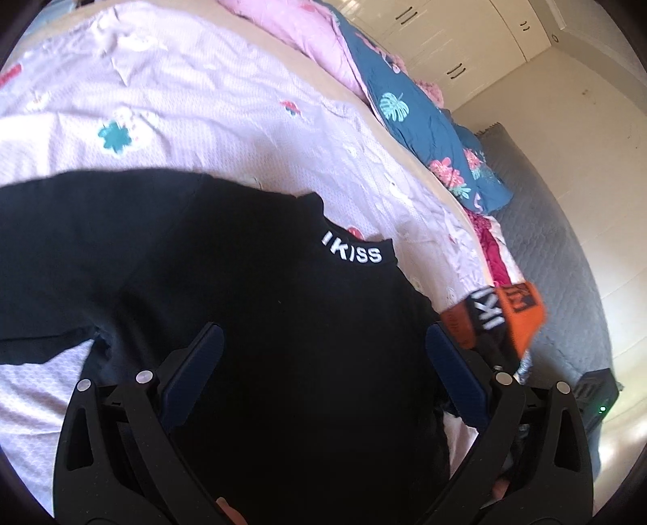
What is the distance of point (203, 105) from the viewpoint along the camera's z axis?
0.759 feet

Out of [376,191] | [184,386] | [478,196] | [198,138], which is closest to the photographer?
[184,386]

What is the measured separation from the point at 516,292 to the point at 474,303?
53mm

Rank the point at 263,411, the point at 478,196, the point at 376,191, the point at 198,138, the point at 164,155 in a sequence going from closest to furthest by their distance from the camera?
the point at 263,411, the point at 164,155, the point at 198,138, the point at 376,191, the point at 478,196

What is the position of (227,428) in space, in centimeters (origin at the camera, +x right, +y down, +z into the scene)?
(-6.4, 11.5, 12.9)

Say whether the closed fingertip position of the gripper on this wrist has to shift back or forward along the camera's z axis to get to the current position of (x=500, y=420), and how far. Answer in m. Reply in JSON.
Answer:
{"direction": "back", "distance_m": 0.086}

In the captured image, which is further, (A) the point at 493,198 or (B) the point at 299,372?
(A) the point at 493,198

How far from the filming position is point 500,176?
4.521ft

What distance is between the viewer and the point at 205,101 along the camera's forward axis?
237 mm

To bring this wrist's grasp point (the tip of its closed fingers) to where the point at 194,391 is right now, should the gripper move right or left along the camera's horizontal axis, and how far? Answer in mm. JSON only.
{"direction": "left", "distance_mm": 50}

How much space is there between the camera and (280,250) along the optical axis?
225 mm

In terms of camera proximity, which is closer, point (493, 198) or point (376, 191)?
point (376, 191)

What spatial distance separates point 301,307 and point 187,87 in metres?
0.301

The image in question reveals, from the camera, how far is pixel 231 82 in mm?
284

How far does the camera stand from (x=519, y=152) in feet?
4.489

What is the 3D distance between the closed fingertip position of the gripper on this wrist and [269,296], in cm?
7.9

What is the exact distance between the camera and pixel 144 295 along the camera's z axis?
0.126 meters

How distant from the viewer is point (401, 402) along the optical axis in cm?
23.9

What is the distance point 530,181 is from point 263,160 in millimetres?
1834

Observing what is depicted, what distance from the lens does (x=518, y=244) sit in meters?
1.179

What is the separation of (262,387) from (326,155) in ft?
1.095

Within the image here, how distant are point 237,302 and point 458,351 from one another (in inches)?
5.81

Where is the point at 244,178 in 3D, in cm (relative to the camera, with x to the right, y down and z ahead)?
(-8.1, -8.2, 24.0)

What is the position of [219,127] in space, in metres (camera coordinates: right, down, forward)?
(-0.116, -0.145, 0.234)

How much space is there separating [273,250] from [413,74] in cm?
268.4

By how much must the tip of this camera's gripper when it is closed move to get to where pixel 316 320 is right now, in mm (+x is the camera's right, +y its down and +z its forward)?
(-6, 22, 88)

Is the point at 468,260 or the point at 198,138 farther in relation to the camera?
the point at 468,260
